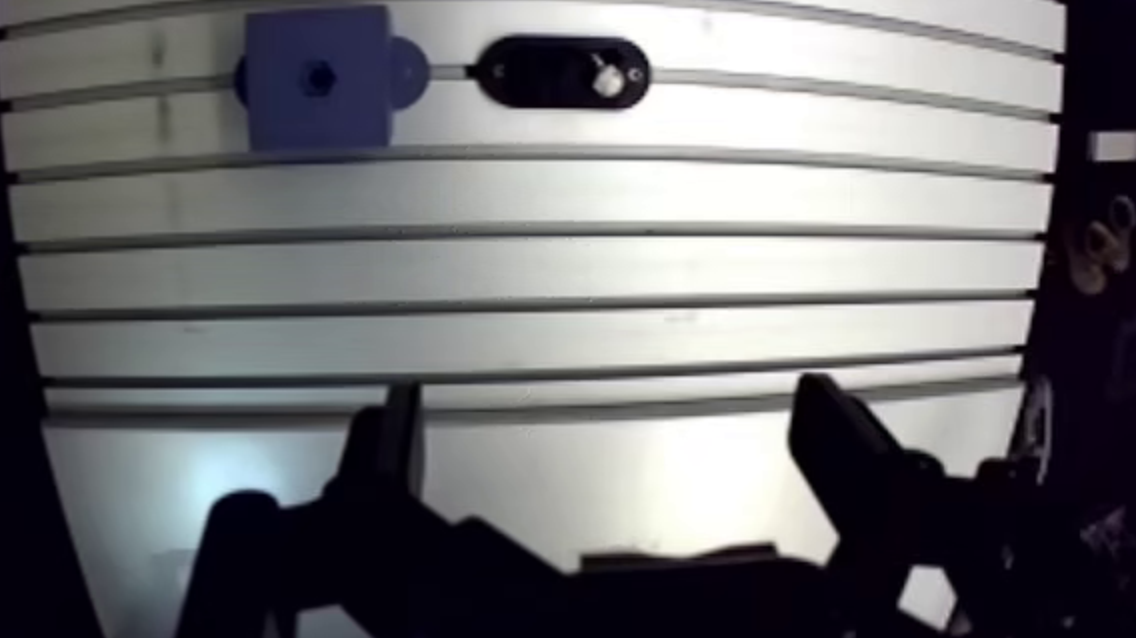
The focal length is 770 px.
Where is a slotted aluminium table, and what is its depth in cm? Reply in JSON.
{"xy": [535, 267], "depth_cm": 49.4}
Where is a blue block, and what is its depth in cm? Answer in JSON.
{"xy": [317, 79], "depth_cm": 38.9}
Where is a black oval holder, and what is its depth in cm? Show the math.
Position in the image: (565, 73)
Edge pixels: (466, 70), (650, 75)
Span in pixels = √((650 − 466)² + (75 − 70)²) = 184 px
Actual span ≈ 11.2 cm
Depth = focal length × actual span ÷ span in pixels = 770 × 11.2 ÷ 184 = 46.9 cm
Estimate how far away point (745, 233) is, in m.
0.498
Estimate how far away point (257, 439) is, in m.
0.508
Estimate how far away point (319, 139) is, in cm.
39.0
